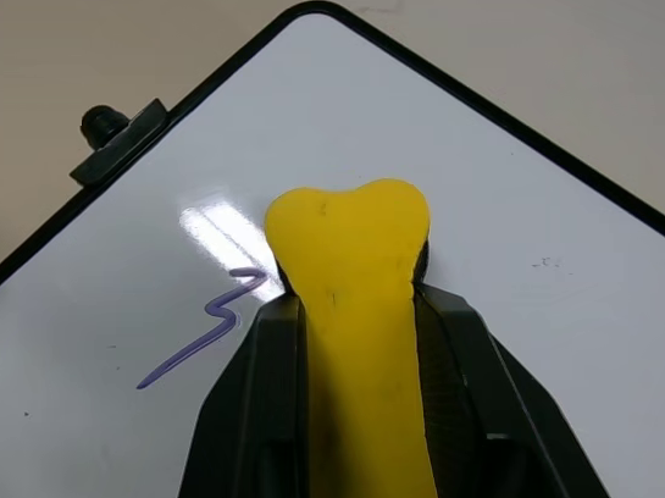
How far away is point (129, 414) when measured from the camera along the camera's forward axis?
0.11 metres

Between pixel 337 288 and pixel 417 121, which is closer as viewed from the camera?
pixel 337 288

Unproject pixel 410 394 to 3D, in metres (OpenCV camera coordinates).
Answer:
(0.015, 0.028, 0.092)

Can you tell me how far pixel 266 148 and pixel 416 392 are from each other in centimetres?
7.7

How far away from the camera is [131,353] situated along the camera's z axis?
115 millimetres

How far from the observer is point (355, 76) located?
0.14 m

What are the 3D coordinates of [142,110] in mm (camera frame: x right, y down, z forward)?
(-55, -40, 136)

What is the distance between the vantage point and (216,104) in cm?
13.9

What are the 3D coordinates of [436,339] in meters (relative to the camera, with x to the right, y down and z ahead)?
(0.017, 0.015, 0.081)

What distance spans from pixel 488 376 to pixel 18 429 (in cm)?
10.8

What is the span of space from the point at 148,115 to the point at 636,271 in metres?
0.13

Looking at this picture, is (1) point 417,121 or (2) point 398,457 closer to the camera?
(2) point 398,457

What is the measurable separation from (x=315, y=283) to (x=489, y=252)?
0.05m

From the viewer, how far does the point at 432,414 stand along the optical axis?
0.08 meters

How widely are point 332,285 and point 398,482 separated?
3.9cm

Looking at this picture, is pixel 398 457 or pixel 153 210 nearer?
pixel 398 457

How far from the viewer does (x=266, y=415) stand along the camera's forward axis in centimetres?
6.3

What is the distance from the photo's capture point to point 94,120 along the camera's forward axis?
0.13m

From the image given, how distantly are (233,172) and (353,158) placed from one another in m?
0.03

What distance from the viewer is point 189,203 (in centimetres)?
12.9

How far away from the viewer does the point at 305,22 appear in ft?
0.49
